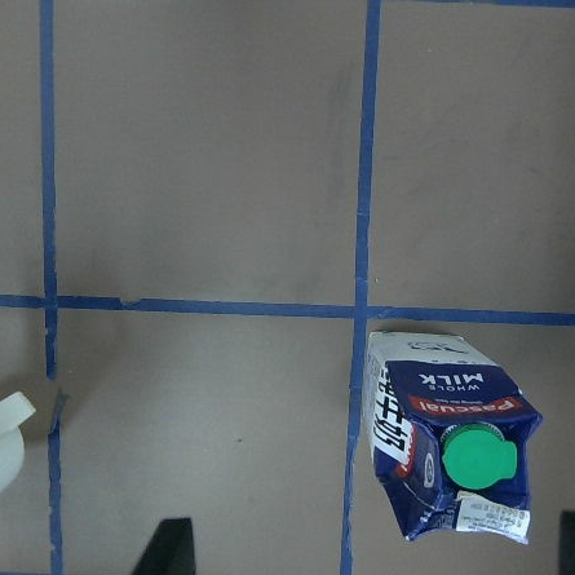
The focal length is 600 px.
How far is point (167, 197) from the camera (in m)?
0.460
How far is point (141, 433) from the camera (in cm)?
48.7
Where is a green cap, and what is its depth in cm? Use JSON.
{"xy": [478, 459], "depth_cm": 29.1}
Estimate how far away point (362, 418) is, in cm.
48.6
